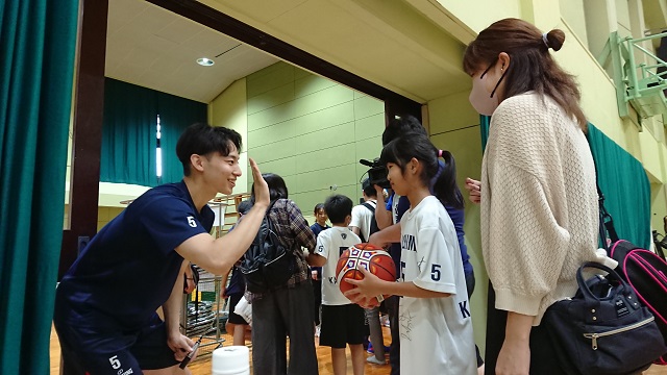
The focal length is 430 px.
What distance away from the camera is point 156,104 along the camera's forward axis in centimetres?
1162

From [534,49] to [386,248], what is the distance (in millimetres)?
1807

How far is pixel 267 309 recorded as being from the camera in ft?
9.32

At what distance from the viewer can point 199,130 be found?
1.74 metres

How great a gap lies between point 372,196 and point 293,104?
5.81 metres

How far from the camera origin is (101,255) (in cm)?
149

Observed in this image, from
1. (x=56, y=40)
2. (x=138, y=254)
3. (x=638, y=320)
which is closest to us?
(x=638, y=320)

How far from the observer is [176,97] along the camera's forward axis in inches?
470

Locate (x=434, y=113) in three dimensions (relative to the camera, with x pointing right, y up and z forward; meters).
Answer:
(1.05, 0.78, 4.52)

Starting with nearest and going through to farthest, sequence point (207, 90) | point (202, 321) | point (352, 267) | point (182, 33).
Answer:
point (352, 267) < point (202, 321) < point (182, 33) < point (207, 90)

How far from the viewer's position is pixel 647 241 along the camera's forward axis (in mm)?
7699

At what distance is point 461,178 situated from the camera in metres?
4.30

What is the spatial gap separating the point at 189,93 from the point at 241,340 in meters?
9.45

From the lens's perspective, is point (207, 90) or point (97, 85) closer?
point (97, 85)

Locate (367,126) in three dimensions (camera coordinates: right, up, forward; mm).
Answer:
(656, 1181, 8352)

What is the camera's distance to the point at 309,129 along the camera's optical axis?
31.1ft

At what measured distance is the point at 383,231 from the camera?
7.65 ft

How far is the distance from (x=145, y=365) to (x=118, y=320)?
0.31 m

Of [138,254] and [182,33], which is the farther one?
[182,33]

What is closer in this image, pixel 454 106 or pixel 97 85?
pixel 97 85

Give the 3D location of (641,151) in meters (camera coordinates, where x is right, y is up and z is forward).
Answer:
(6.52, 0.76, 9.13)

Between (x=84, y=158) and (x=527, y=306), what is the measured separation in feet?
5.87

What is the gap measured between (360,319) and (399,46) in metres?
2.16
